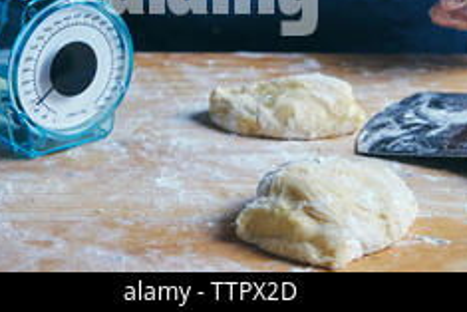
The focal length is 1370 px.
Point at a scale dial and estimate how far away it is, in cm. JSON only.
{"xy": [70, 68], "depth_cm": 91.6}
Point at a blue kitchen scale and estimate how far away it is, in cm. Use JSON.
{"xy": [52, 52], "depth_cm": 90.2}
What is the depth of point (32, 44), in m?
0.890
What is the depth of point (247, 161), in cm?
90.4
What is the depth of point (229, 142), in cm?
93.3
